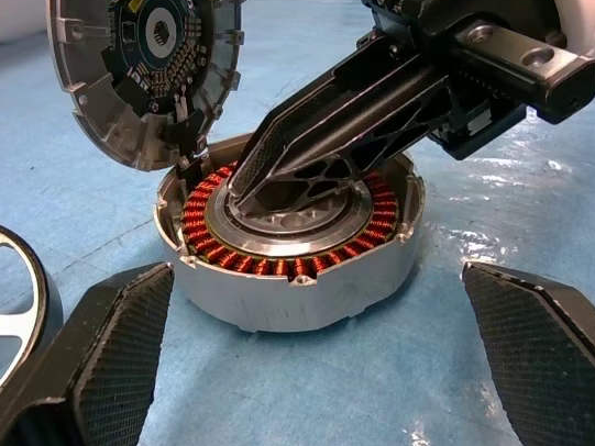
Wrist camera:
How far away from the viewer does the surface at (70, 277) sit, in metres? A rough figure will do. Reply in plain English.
From the lens, the surface at (70, 277) is about 0.17 metres away.
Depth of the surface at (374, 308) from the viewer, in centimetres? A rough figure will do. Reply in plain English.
From the lens, the surface at (374, 308) is about 15 centimetres away.
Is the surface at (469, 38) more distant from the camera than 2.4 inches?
yes
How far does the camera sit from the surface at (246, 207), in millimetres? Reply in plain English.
Measured from the camera, the surface at (246, 207) is 145 millimetres away.
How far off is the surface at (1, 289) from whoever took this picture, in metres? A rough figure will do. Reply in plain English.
The camera is separated from the surface at (1, 289) by 0.16 metres.
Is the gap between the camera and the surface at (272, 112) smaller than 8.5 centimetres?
no
